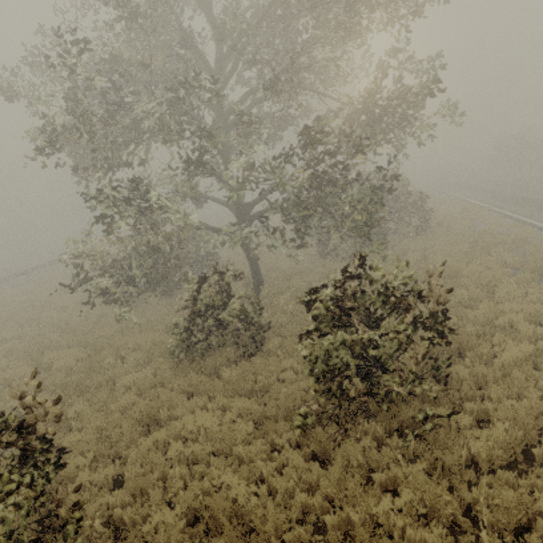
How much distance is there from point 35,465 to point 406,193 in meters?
20.5

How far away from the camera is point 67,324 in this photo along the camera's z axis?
19.6m

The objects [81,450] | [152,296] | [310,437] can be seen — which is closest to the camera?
[310,437]

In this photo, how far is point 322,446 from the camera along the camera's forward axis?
741 centimetres

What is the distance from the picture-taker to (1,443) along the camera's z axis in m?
4.78

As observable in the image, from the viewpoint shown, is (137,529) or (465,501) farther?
(137,529)

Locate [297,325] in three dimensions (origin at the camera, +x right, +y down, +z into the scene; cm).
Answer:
(79, 170, 1310)

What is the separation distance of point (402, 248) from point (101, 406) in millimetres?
15159

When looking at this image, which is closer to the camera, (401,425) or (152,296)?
(401,425)

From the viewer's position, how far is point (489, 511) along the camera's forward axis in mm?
5442

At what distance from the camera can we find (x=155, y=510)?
6214mm

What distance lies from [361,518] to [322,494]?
39.3 inches

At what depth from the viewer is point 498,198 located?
1112 inches

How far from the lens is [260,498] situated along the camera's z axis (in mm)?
6402

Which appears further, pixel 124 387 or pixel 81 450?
pixel 124 387

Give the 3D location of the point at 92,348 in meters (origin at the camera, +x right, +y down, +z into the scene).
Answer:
(-6.25, 2.70, 14.61)

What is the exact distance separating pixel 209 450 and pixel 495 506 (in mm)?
4708

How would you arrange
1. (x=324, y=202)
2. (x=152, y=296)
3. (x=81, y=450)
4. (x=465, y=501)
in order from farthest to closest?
(x=152, y=296) > (x=324, y=202) > (x=81, y=450) > (x=465, y=501)

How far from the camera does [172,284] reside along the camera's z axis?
21585 millimetres

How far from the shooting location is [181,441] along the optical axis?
28.9 ft
